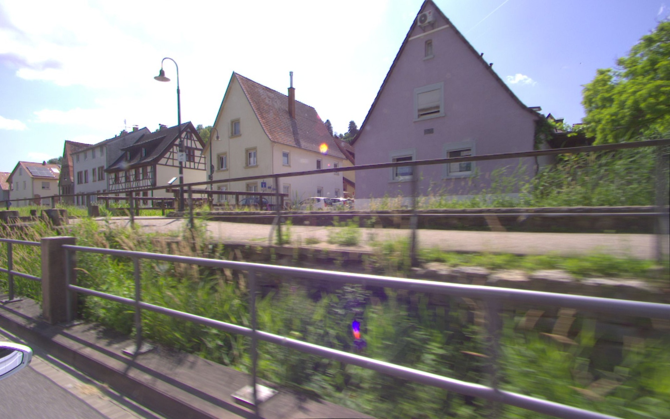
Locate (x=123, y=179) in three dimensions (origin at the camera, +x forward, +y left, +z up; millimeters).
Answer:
(42445, 26288, 4378)

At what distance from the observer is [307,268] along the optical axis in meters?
4.31

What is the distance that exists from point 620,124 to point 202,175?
42.1 m

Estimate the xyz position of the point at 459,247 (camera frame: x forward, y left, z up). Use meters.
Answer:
(4.07, -1.47, -0.35)

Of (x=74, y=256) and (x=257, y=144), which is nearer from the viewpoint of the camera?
(x=74, y=256)

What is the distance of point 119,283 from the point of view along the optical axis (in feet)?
16.7

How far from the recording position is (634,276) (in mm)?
2827

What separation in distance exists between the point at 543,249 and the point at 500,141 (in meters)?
12.5

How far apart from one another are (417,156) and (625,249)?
14.0 metres

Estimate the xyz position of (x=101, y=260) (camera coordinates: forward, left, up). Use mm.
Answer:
(5294, 3615, -664)

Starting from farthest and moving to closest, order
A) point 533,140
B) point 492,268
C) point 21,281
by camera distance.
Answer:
1. point 533,140
2. point 21,281
3. point 492,268

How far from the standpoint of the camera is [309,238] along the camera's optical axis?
5373 millimetres

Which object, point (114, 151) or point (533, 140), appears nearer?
point (533, 140)

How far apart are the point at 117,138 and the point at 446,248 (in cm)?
5228

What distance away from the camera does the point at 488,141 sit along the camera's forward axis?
49.5 feet

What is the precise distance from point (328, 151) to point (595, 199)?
2848 centimetres

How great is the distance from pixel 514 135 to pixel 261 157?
1929cm

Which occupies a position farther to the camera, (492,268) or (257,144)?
(257,144)

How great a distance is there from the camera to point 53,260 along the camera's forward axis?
14.7 feet

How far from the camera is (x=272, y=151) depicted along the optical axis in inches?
1085

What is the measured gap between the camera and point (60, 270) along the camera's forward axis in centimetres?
453

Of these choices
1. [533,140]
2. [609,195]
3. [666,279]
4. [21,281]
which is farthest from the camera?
[533,140]

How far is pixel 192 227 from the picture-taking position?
5.91 meters
